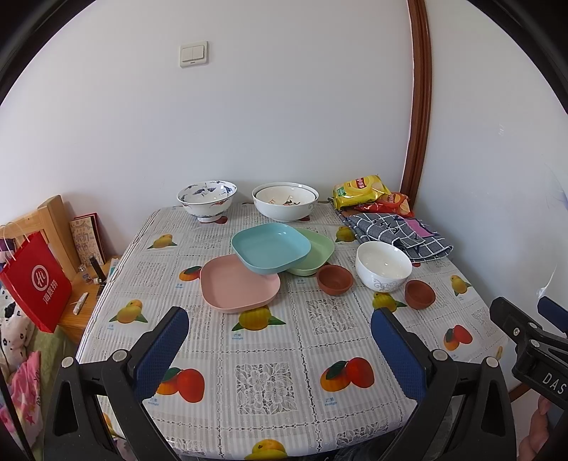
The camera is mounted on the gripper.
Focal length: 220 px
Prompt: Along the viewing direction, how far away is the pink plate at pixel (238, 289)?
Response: 40.1 cm.

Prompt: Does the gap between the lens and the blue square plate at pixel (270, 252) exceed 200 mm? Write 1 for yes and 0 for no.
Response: 1

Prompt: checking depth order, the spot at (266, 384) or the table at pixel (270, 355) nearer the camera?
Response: The spot at (266, 384).

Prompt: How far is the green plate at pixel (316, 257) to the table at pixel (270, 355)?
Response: 25.2 cm.

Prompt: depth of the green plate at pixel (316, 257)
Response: 48.5 cm.

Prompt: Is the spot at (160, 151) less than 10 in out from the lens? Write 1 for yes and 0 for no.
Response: 0

